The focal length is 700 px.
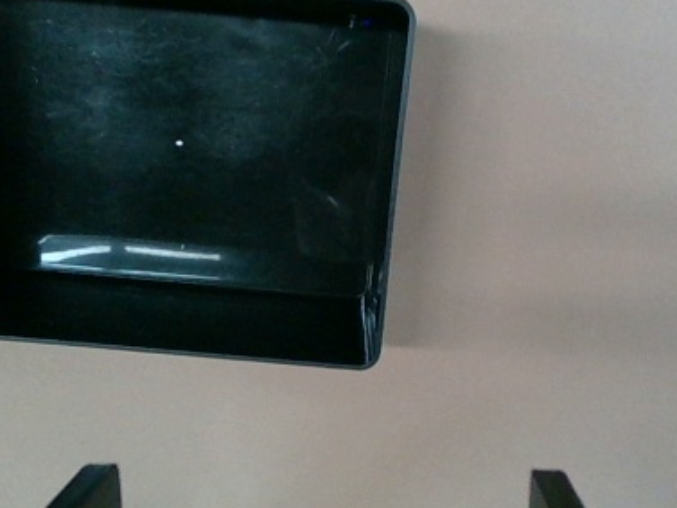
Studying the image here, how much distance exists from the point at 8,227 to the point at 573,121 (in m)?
0.44

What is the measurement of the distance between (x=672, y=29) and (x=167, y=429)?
0.51m

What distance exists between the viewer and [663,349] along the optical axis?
1.839ft

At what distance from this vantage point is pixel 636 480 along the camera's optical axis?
60.3 cm

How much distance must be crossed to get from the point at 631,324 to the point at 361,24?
32.0 centimetres

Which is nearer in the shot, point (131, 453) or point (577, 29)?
point (577, 29)

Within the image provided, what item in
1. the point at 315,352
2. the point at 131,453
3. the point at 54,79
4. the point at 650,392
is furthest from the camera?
the point at 131,453

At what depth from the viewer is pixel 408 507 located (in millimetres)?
622

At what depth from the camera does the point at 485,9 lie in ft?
1.58

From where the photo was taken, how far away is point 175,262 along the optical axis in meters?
0.56

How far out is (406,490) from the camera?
617mm

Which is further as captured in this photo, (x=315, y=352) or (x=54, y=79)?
(x=54, y=79)

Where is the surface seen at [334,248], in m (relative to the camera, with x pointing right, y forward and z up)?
(-0.002, 0.545, 0.004)

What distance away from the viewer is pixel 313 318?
1.722 feet

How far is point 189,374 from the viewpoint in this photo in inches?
23.18

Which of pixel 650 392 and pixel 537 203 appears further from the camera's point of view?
pixel 650 392

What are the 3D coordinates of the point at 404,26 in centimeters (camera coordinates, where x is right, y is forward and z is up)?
(4.3, 43.8, 14.6)

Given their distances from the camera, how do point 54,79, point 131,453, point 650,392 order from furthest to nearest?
point 131,453, point 650,392, point 54,79

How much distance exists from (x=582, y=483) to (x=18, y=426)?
1.615 ft

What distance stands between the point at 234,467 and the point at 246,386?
0.08 m

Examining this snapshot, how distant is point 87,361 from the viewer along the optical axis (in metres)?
0.59

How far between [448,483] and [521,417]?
9.0 cm

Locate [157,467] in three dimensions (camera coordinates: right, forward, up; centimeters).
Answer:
(-15.7, 62.0, -18.6)
